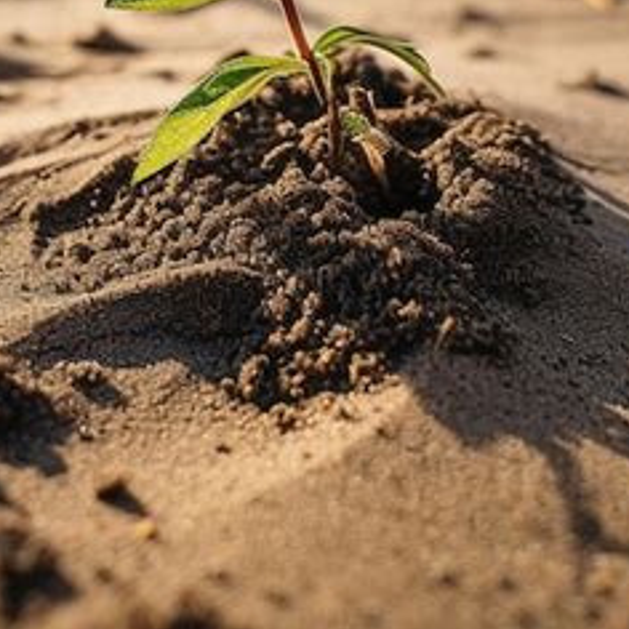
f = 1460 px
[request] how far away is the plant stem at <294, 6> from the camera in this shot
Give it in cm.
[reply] 42.9
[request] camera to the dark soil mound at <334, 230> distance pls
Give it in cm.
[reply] 41.6
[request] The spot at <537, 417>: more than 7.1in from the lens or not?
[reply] Yep
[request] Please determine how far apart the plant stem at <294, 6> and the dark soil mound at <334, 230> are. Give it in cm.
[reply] 6.8
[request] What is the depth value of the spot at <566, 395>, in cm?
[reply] 38.3
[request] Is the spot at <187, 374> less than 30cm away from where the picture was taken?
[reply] Nope
